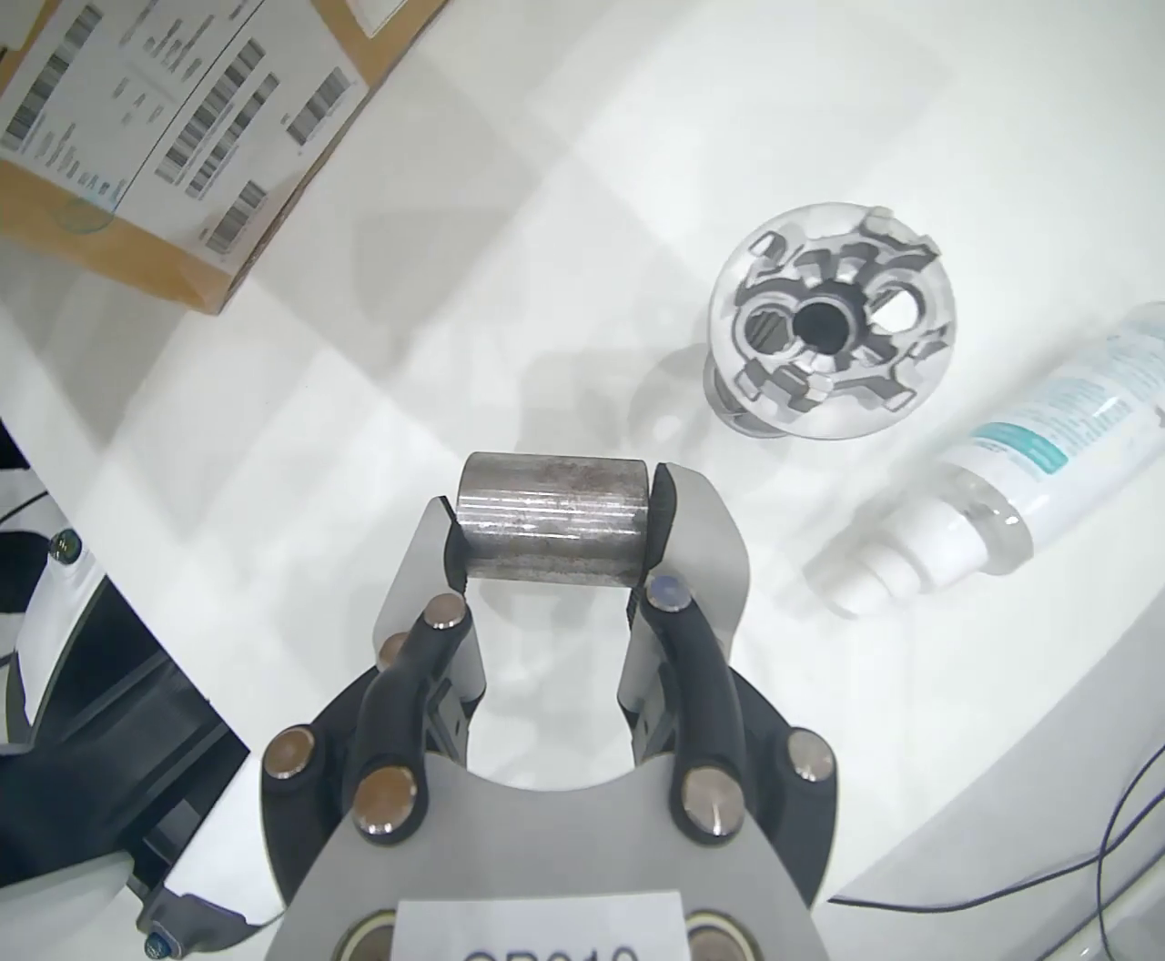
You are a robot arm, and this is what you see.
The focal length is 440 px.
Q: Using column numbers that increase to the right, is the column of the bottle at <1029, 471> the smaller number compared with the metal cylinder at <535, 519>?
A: No.
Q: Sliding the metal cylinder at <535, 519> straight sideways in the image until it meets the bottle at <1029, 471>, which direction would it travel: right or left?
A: Right.
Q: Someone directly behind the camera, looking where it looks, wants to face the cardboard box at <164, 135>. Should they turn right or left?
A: Left.
